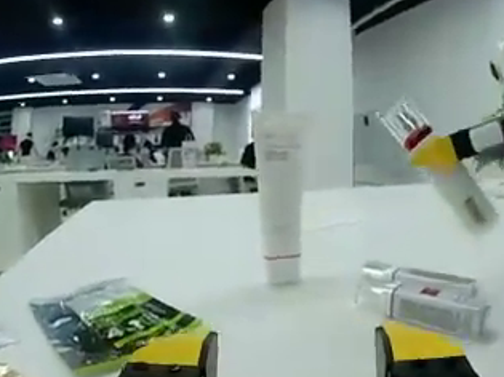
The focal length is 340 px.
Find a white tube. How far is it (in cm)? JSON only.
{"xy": [279, 130], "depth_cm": 34.6}
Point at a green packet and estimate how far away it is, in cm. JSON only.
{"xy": [93, 326], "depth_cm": 22.7}
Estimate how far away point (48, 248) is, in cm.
43.0
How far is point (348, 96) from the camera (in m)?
3.105
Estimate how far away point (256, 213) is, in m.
0.800
